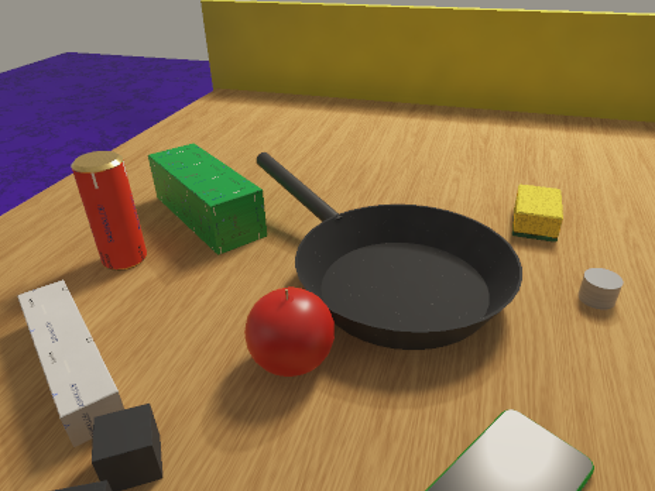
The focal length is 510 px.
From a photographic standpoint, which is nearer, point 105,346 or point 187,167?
point 105,346

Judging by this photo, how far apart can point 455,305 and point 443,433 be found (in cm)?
16.3

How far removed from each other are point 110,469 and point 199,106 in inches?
36.24

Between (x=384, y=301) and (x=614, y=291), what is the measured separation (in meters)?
0.238

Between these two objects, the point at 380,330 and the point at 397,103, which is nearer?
the point at 380,330

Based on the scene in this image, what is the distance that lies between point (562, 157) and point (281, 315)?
2.171 ft

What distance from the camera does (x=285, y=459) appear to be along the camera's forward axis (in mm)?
400

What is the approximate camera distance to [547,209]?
0.652 meters

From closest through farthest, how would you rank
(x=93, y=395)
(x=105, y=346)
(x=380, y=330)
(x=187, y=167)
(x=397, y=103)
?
1. (x=93, y=395)
2. (x=380, y=330)
3. (x=105, y=346)
4. (x=187, y=167)
5. (x=397, y=103)

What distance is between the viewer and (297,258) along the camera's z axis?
553 millimetres

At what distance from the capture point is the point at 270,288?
584mm

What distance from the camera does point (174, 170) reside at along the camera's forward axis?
27.34 inches

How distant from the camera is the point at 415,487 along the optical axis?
0.377m

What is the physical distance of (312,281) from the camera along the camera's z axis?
561 millimetres

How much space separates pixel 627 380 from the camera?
0.458 m

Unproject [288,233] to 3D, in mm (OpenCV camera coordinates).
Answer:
(-52, -16, 685)

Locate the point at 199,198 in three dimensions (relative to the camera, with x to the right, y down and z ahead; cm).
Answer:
(-15.4, -5.7, 62.5)
